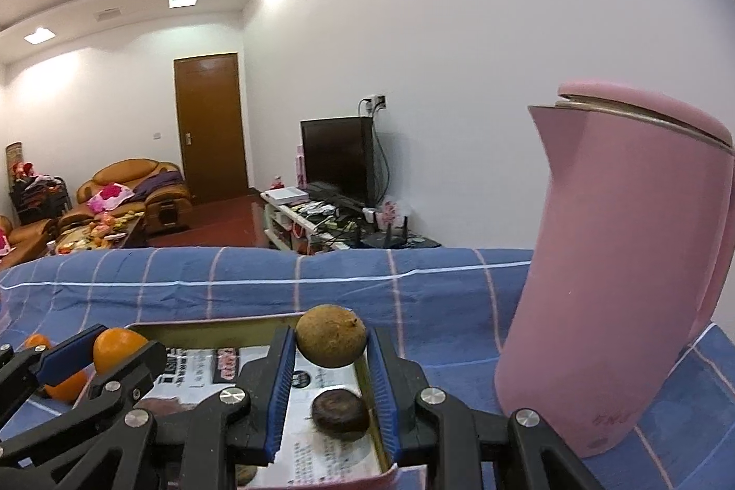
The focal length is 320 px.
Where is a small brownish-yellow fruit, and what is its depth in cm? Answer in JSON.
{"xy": [328, 331], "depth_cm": 11.3}
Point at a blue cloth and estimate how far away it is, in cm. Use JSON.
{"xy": [435, 298], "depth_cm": 27.2}
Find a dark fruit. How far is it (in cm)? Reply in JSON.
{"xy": [340, 414], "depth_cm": 18.0}
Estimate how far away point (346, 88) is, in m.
1.772
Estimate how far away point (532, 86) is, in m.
0.772
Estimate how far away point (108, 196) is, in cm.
286.3
